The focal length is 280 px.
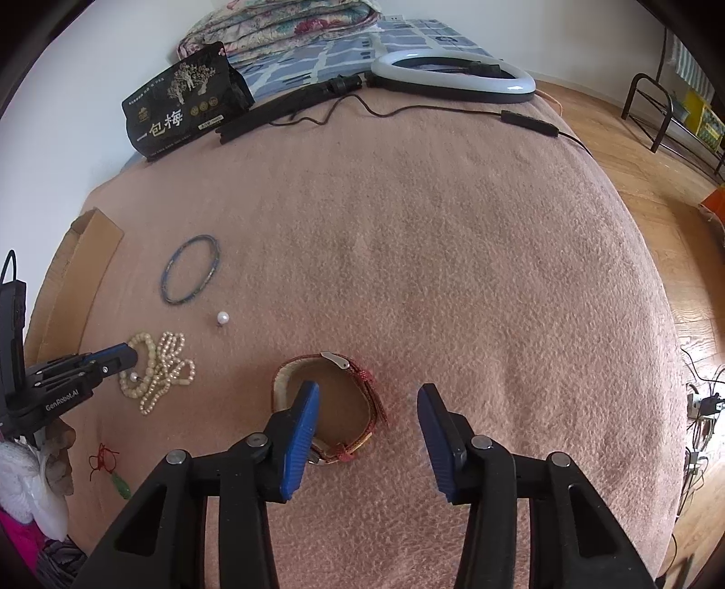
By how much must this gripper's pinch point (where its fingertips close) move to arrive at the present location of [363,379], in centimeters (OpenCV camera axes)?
(-0.2, -0.5, 0.3)

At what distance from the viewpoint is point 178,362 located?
0.172 metres

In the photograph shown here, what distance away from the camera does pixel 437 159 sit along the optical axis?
20.9 centimetres

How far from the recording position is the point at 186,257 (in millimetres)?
216

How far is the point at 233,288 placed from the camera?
0.621ft

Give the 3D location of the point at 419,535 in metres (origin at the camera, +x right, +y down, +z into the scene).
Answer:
(0.029, 0.117, 0.111)

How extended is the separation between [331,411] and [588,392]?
0.154m

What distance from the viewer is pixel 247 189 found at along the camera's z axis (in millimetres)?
237

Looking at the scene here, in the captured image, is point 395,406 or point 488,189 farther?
point 488,189

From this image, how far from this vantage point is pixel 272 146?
0.264 meters

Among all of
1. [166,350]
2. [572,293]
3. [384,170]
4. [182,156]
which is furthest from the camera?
[182,156]

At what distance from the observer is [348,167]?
0.221 meters

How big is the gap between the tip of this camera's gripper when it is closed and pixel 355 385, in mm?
19

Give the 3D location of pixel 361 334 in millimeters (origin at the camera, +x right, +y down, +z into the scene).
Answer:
(-2, 11, 159)

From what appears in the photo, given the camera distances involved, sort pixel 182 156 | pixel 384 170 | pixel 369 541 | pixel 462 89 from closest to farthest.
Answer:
pixel 369 541 → pixel 384 170 → pixel 462 89 → pixel 182 156

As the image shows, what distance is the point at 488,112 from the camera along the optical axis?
0.233m

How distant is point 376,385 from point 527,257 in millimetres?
128

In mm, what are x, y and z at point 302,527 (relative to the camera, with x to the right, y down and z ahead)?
(-35, 121, 121)

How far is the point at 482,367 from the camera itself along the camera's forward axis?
14.1 cm

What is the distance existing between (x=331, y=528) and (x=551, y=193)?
285 mm

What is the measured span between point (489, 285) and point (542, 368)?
0.059m

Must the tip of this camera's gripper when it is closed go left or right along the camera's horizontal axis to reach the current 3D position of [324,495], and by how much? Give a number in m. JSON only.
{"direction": "left", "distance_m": 0.024}

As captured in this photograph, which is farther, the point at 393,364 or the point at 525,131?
the point at 525,131

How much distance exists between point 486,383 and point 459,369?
0.017 metres

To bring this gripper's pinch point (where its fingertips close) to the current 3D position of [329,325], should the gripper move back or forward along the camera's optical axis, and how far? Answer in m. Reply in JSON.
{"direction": "forward", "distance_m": 0.036}

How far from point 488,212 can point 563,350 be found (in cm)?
10.9

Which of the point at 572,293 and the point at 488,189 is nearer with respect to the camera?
the point at 572,293
